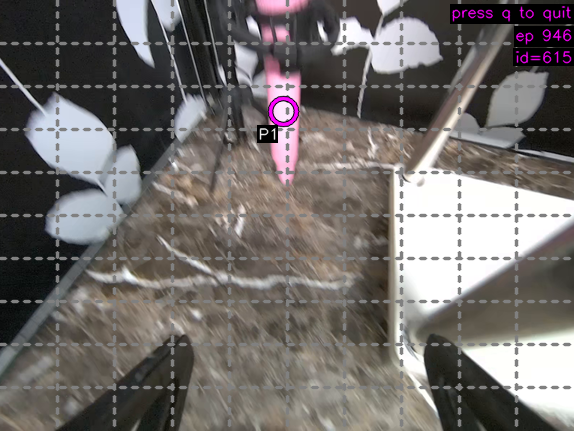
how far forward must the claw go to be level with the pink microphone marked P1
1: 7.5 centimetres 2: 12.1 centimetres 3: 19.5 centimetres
3: 19.5 centimetres
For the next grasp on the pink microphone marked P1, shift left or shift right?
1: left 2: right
1: left
